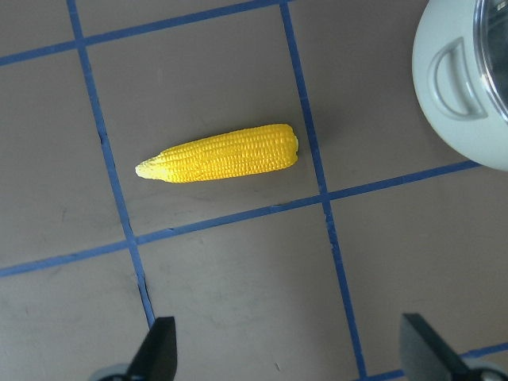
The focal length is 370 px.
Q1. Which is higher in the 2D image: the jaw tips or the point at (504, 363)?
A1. The jaw tips.

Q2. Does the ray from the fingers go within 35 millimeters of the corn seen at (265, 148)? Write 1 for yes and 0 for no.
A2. 0

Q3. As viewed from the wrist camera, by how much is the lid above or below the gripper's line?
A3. 139 millimeters up.

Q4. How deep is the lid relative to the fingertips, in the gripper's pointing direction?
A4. 160 millimeters.

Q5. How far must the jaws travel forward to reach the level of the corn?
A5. 240 millimeters.

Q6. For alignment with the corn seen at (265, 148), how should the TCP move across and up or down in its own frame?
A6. 3 millimeters left and 78 millimeters up.

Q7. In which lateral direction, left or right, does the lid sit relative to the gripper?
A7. Right.

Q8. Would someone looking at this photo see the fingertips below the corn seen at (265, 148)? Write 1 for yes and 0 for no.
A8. 1.

